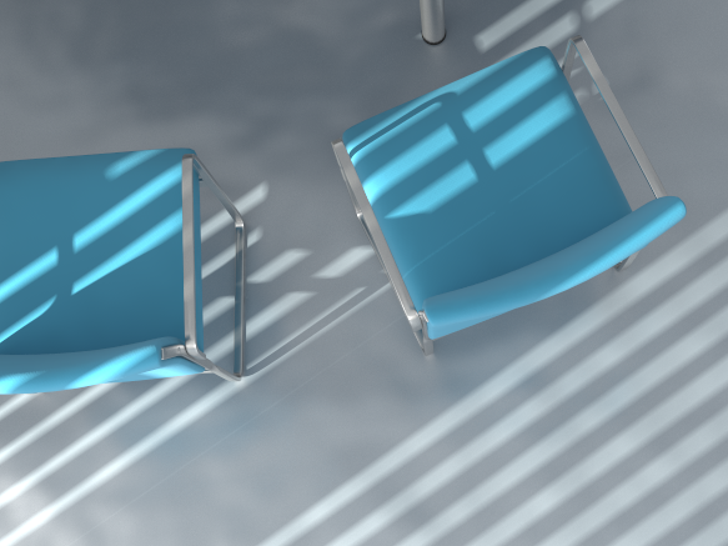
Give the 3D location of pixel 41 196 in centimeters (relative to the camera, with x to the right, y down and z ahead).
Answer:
(-68, -16, 234)

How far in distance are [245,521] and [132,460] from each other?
0.30 m

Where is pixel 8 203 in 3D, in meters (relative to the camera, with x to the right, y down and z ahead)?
(-0.75, -0.15, 2.34)

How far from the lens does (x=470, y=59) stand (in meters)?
2.75

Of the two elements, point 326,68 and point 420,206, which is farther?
point 326,68

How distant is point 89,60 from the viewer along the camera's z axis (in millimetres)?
2838

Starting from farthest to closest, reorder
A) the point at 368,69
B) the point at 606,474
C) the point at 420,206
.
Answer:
the point at 368,69 > the point at 606,474 > the point at 420,206

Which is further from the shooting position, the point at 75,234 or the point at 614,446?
the point at 614,446

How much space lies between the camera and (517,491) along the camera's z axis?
2.52m

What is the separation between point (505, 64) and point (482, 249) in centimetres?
41

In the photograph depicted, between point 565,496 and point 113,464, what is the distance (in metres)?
1.04

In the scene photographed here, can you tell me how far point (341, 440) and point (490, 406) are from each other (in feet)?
1.15

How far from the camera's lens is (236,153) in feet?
9.02

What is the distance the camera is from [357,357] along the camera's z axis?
103 inches

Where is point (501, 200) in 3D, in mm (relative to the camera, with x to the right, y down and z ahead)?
(280, -148, 2255)

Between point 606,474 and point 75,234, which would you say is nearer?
point 75,234

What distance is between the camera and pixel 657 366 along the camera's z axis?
2553 mm

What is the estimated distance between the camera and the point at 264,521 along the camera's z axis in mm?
2555

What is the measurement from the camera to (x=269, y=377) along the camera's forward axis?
2624 millimetres

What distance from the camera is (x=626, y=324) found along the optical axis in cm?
258

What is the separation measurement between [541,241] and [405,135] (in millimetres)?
356

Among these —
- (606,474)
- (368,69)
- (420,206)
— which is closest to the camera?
(420,206)

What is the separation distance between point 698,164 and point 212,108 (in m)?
1.20
